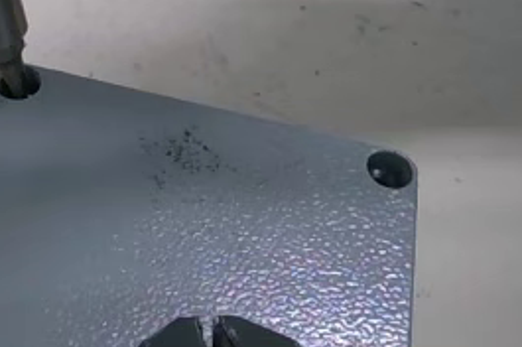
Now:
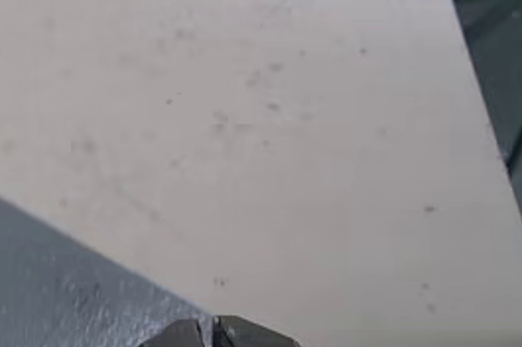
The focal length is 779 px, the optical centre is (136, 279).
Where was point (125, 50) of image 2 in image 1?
out of view
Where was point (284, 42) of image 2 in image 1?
out of view
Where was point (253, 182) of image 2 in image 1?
[407, 86]
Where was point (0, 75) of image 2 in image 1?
out of view
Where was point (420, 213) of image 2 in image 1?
out of view
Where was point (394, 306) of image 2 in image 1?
out of view
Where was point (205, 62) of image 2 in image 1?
out of view
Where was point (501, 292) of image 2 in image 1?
out of view
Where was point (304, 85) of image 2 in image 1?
out of view
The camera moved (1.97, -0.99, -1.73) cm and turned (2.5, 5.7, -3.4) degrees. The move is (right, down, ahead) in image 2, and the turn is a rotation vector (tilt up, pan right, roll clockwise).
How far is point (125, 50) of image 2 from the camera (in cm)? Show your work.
Match in image 1: out of view, so can't triangulate
Depth ≈ 26.1 cm
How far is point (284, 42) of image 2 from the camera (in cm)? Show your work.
Match in image 1: out of view, so can't triangulate
Depth ≈ 28.1 cm
